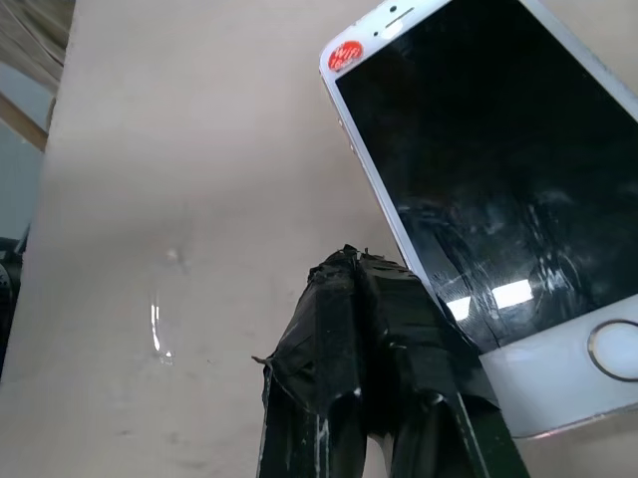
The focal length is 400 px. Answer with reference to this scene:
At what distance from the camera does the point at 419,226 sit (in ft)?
0.315

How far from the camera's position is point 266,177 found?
12.9 centimetres

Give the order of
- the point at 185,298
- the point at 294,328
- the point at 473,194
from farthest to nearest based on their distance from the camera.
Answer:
1. the point at 185,298
2. the point at 473,194
3. the point at 294,328

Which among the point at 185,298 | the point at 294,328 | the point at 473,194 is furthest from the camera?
the point at 185,298

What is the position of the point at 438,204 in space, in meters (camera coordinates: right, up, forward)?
(0.030, 0.008, 0.096)

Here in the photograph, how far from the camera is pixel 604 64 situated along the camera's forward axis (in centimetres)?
9.9

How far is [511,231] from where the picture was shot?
85 mm

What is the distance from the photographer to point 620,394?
6.7 cm

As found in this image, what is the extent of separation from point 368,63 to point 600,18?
0.204ft

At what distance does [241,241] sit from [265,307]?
2.4 centimetres

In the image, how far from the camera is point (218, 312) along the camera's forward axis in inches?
4.75

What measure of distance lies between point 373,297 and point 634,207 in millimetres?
54

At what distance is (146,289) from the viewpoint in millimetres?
134

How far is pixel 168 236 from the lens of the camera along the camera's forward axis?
0.455 feet

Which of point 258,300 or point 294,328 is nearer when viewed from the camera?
point 294,328

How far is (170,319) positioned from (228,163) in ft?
0.184

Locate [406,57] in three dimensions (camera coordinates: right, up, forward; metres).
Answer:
(0.027, 0.054, 0.116)

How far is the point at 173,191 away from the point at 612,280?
0.434 feet

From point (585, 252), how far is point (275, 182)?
0.085 metres

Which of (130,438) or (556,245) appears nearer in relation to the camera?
(556,245)

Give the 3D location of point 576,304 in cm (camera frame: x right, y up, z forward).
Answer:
(5.1, -1.3, 7.5)

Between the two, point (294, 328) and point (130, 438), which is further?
point (130, 438)

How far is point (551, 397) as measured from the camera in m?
0.072
